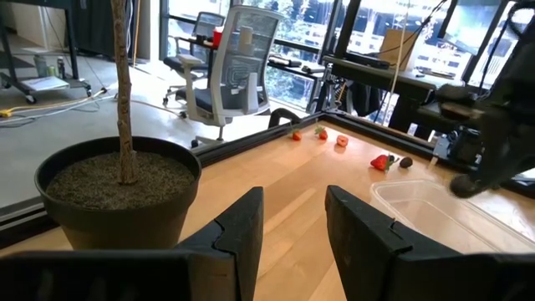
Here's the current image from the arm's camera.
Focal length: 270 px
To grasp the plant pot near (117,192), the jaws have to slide left.
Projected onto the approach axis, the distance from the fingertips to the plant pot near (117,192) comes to 0.104 m.
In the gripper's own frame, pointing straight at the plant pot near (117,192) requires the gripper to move down.
